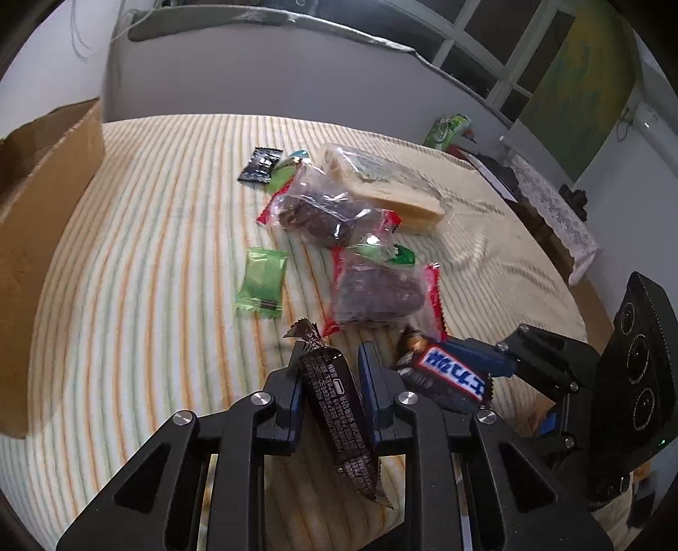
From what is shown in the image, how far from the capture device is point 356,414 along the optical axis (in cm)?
8.7

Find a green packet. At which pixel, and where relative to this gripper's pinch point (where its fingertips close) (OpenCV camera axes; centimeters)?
[447, 129], offset (41.6, -59.5, 64.4)

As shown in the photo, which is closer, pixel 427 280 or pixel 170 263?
pixel 170 263

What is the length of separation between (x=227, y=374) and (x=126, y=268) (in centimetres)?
8.6

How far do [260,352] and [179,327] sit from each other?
0.042m

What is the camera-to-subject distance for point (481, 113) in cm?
79.1

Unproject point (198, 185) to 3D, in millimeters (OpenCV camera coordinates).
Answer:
(-106, -76, 173)

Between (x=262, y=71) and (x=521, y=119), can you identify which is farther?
(x=521, y=119)

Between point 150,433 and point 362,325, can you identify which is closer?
point 150,433

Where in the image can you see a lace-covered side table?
(555,216)

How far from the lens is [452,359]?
0.129 metres

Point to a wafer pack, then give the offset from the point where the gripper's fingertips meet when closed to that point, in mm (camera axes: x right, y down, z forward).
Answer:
[382, 191], offset (38, -106, 63)

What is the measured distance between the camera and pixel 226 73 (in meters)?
0.475

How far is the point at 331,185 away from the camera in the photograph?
16.3 centimetres

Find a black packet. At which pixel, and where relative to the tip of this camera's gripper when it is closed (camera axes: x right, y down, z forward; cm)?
(261, 165), offset (-6.2, -13.4, 7.0)

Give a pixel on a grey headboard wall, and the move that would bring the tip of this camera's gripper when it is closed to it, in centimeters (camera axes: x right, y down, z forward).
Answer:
[254, 72], offset (-21.1, -59.3, 37.3)

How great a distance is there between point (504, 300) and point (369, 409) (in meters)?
0.208

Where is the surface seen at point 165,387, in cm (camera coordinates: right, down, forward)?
(-7.5, 4.6, 9.1)

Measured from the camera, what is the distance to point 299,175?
0.539 feet

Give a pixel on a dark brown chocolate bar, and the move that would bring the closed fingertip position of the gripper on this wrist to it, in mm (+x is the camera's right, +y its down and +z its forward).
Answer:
(339,416), offset (2, 14, -44)

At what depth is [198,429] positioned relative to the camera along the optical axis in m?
0.064

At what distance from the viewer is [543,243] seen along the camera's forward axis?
1130 millimetres

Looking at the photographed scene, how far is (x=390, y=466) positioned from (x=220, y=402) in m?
0.086
